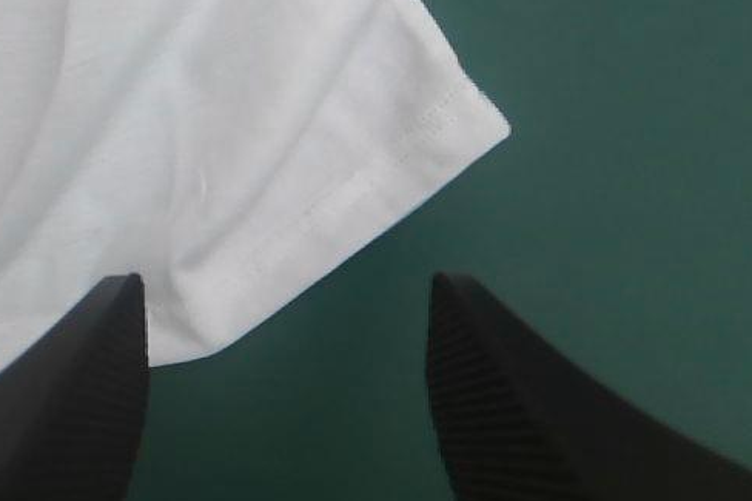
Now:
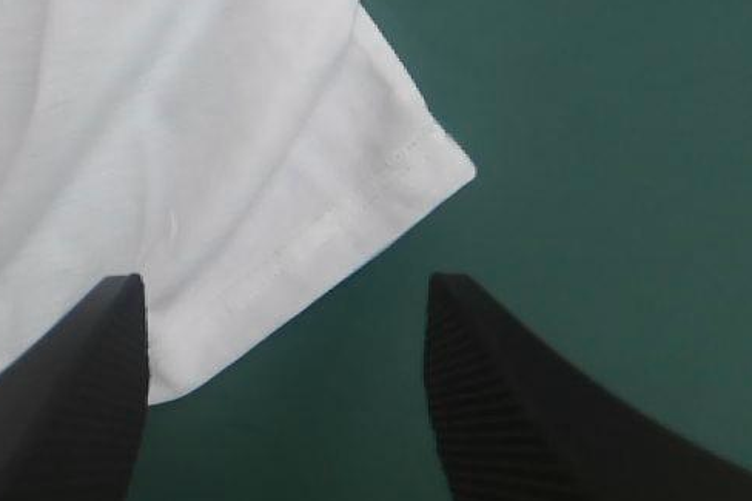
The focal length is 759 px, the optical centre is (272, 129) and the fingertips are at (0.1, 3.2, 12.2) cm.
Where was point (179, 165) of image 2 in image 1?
[207, 124]
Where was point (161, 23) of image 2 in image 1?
out of view
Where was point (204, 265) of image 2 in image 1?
[234, 225]
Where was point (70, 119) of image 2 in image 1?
[97, 77]
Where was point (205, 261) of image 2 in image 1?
[235, 220]
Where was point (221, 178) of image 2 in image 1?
[250, 136]
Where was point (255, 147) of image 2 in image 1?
[283, 105]
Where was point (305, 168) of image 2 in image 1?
[335, 127]
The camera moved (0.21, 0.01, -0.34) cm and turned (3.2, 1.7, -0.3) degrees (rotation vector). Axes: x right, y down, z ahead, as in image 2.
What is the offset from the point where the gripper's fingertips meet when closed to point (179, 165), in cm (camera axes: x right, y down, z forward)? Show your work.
In image 1: (207, 124)
Lens distortion: small
Corrected for the turn = (207, 124) rotated by (-3.2, -1.7, 0.3) degrees = (184, 166)
Parallax in x = 184 - 179 = 5 px, too small to triangulate
Depth ~ 25.7 cm
Right of the camera = (x - centre x) * depth / focal length = (179 - 272) * 25.7 / 759 = -3.1 cm
Down from the camera = (y - centre y) * depth / focal length = (165 - 129) * 25.7 / 759 = 1.2 cm
Offset = (right, down, depth) - fingertips = (-3.1, 1.2, 25.7) - (0.1, 3.2, 12.2) = (-3.2, -2.0, 13.5) cm
Is that point where the fingertips would close? no
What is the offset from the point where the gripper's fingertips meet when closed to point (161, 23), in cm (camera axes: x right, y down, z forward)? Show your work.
In image 1: out of view, so can't triangulate
Depth ~ 26.6 cm
Right of the camera = (x - centre x) * depth / focal length = (161 - 272) * 26.6 / 759 = -3.9 cm
Down from the camera = (y - centre y) * depth / focal length = (23 - 129) * 26.6 / 759 = -3.7 cm
Offset = (right, down, depth) - fingertips = (-3.9, -3.7, 26.6) - (0.1, 3.2, 12.2) = (-4.0, -6.9, 14.4) cm
Is that point where the fingertips would close? no
